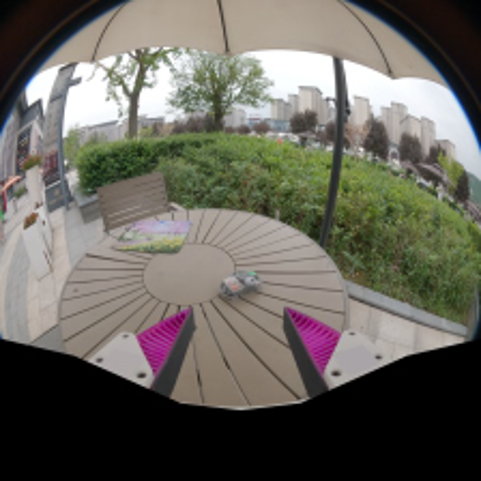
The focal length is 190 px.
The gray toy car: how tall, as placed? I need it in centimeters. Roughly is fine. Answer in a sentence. I'd say 3 cm.
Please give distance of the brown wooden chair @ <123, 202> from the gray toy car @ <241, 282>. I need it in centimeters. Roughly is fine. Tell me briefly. About 104 cm apart.
